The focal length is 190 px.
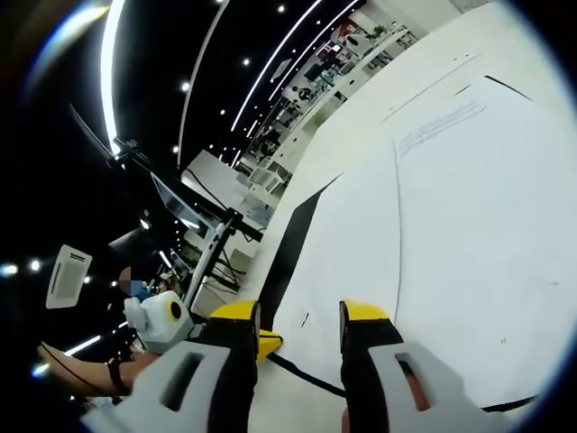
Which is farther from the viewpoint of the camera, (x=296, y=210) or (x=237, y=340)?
(x=296, y=210)

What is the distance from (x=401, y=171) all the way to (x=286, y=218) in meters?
0.341

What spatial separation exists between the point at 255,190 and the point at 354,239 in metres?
3.518

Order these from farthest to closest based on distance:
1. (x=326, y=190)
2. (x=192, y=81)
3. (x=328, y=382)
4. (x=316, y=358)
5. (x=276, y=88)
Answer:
(x=276, y=88), (x=192, y=81), (x=326, y=190), (x=316, y=358), (x=328, y=382)

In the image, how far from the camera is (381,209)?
186 millimetres

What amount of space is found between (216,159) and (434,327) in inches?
207.19

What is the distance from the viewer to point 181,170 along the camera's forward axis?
161.51 inches

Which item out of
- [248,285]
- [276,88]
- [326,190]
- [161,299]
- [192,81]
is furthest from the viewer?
[276,88]

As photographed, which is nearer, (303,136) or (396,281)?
(396,281)

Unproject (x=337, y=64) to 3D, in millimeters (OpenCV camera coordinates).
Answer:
(899, -3368, 3012)

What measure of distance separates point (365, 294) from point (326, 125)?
2.767ft

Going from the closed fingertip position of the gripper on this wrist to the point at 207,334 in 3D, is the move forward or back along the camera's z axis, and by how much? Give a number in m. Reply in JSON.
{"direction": "back", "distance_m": 0.062}

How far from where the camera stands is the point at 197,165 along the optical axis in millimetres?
4308

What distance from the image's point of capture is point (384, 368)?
0.047 meters

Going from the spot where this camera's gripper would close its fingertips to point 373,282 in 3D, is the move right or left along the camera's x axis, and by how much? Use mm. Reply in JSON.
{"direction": "right", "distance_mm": 60}

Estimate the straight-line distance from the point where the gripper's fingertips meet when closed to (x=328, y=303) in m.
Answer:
0.060

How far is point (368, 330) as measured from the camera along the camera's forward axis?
0.242 feet

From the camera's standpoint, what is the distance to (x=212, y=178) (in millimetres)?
4304

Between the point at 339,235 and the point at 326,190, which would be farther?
the point at 326,190

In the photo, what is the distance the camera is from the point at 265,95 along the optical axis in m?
4.802

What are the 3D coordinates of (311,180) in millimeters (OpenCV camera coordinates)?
(41, -105, 492)

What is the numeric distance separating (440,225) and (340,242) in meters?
0.127

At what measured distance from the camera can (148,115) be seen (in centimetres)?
202.7

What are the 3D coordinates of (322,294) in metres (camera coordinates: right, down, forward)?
(0.028, 0.079, 0.193)

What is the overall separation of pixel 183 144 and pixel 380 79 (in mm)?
4504

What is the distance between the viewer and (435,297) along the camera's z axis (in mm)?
86

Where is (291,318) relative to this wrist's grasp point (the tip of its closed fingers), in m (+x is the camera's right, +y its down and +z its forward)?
(-0.009, 0.058, 0.085)
